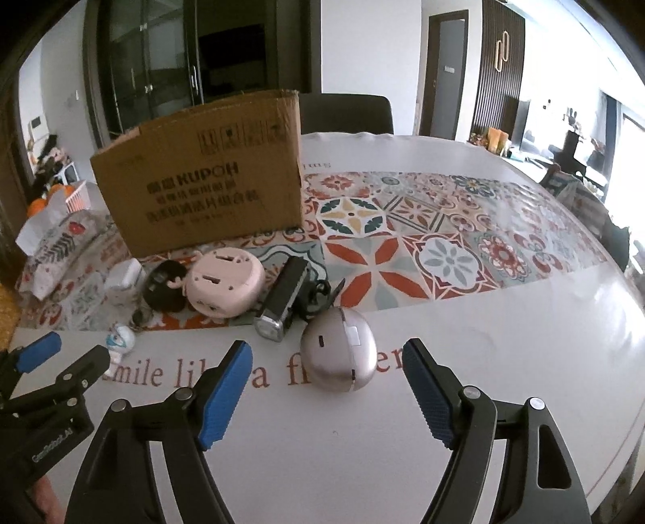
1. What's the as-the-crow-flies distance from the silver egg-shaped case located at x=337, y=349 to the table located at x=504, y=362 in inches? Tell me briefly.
5.9 inches
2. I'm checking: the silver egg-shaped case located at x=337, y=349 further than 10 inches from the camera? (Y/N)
N.
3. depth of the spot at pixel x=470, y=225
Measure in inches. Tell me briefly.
Looks like 11.9 inches.
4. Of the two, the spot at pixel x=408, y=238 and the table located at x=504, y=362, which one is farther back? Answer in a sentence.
The spot at pixel x=408, y=238 is farther.
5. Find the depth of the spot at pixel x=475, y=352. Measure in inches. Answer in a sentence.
The depth is 6.9 inches.
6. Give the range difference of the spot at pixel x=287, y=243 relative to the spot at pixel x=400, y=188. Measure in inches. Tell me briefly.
Close to -3.9 inches.
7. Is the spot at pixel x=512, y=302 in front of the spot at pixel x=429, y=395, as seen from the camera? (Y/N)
N.
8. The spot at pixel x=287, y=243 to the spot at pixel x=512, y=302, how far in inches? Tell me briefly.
10.0 inches
